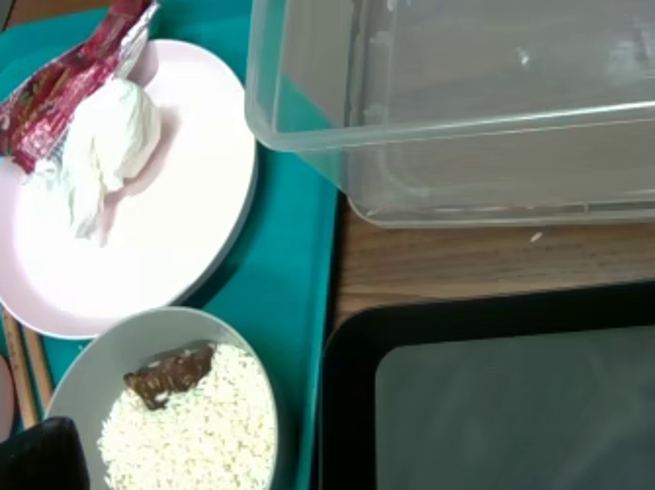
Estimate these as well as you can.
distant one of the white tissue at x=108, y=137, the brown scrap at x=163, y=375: The white tissue.
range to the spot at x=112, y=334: 12.1 inches.
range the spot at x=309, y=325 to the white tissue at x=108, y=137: 6.2 inches.
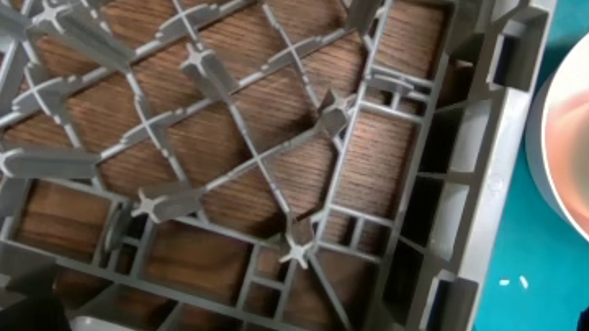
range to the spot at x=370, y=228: 10.5 inches.
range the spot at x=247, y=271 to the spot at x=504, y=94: 5.9 inches.
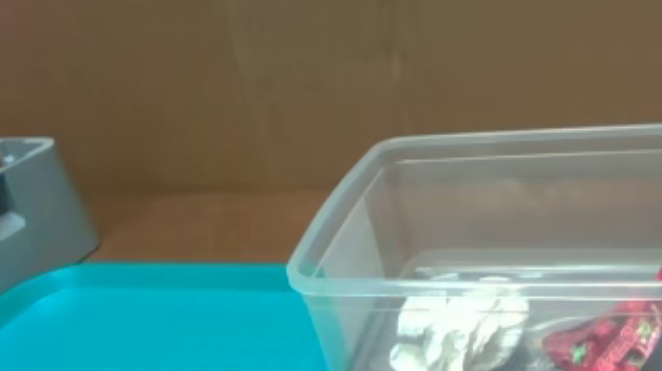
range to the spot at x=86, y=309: 21.1 inches.
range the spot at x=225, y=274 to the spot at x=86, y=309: 4.3 inches.
